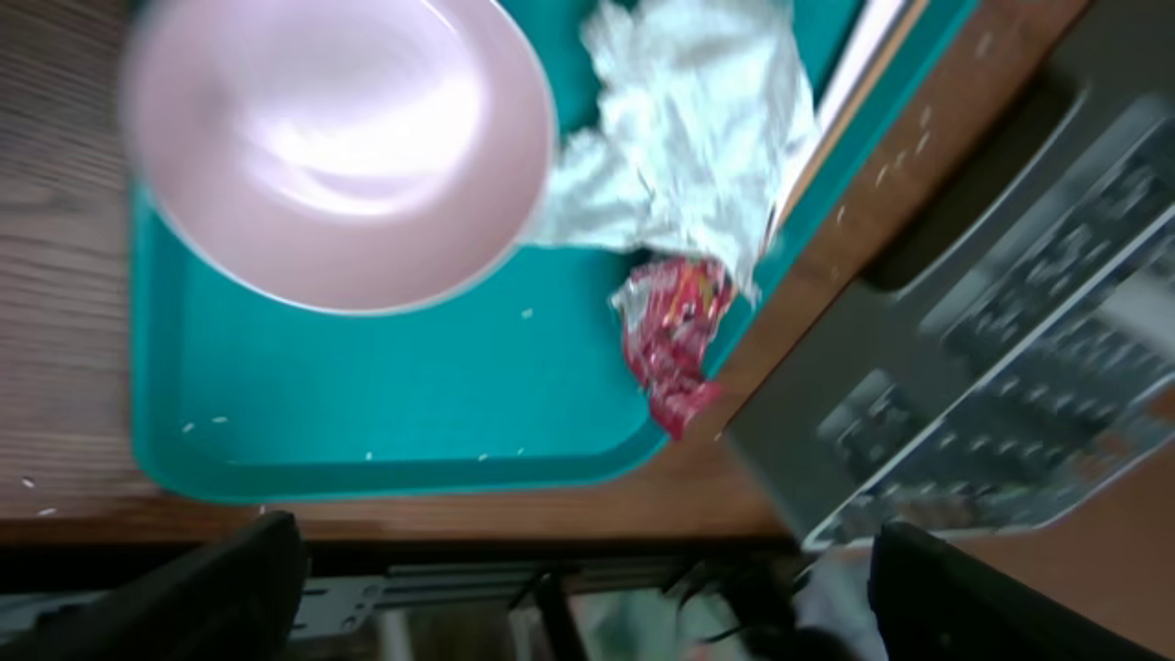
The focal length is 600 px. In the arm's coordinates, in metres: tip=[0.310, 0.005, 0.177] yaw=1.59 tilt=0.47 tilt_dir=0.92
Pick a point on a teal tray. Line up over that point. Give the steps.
Teal tray: at (467, 395)
Going straight down, the gripper lands at: (409, 113)
Gap right in the picture ≈ 0.002 m
Gap up in the picture ≈ -0.163 m
Picture right, in the arm's axes = (cos(yaw), sin(yaw)) = (cos(1.59), sin(1.59)) = (-0.019, 1.000)
Picture up, in the arm's axes = (-sin(yaw), cos(yaw)) = (-1.000, -0.019)
Move = gap right × picture right + gap up × picture up = 0.002 × (-0.019, 1.000) + (-0.163) × (-1.000, -0.019) = (0.163, 0.005) m
Target = tip + move = (0.310, 0.005) + (0.163, 0.005) = (0.473, 0.010) m
Distance to move = √(0.163² + 0.005²) = 0.163 m
Lined up before the move (within 0.02 m)? 0.163 ≥ 0.02, so no
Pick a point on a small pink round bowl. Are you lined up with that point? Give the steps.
Small pink round bowl: at (340, 120)
Going straight down, the gripper lands at: (409, 113)
Gap right in the picture ≈ -0.024 m
Gap up in the picture ≈ 0.000 m
Picture right, in the arm's axes = (cos(yaw), sin(yaw)) = (cos(1.59), sin(1.59)) = (-0.019, 1.000)
Picture up, in the arm's axes = (-sin(yaw), cos(yaw)) = (-1.000, -0.019)
Move = gap right × picture right + gap up × picture up = -0.024 × (-0.019, 1.000) + 0.000 × (-1.000, -0.019) = (0.000, -0.024) m
Target = tip + move = (0.310, 0.005) + (0.000, -0.024) = (0.310, -0.019) m
Distance to move = √(0.000² + (-0.024)²) = 0.024 m
Lined up (within 0.02 m)? 0.024 ≥ 0.02, so no
